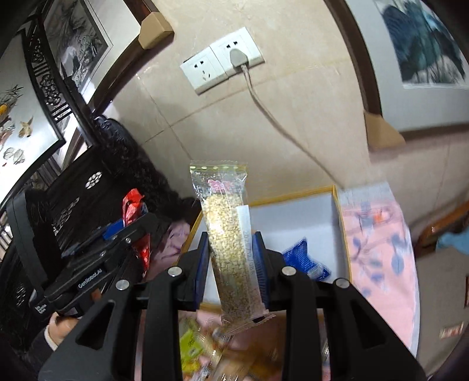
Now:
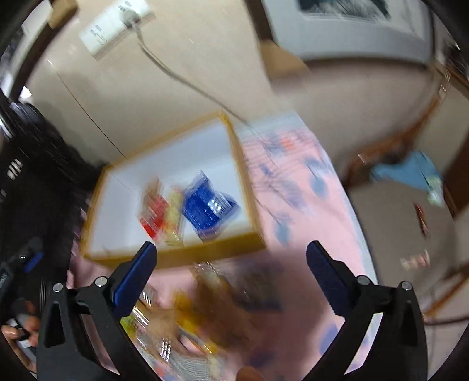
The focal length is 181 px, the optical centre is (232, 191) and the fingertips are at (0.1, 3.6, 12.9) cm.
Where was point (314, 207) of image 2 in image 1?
[389, 283]
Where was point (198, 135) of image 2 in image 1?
[306, 203]
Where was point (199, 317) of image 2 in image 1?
[272, 368]
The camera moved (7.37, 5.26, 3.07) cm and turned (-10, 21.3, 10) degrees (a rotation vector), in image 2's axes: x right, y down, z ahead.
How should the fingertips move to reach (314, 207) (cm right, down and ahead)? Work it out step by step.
Match in image 1: (389, 283)
Lens distortion: too large to triangulate
Depth ≈ 28.2 cm
Right of the camera ≈ 13.8 cm
Down from the camera ≈ 2.6 cm
From the fingertips = (right, down, depth) − fingertips = (13.8, 2.6, 28.2) − (0.1, 3.6, 12.9) = (13.7, -1.0, 15.3) cm
Between the fingers? no
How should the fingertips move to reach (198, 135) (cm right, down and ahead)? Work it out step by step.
Match in image 1: (306, 203)
Lens distortion: too large to triangulate
Depth ≈ 33.7 cm
Right of the camera ≈ -6.7 cm
Down from the camera ≈ -10.9 cm
From the fingertips = (right, down, depth) − fingertips = (-6.7, -10.9, 33.7) − (0.1, 3.6, 12.9) = (-6.8, -14.5, 20.8) cm
Between the fingers? no
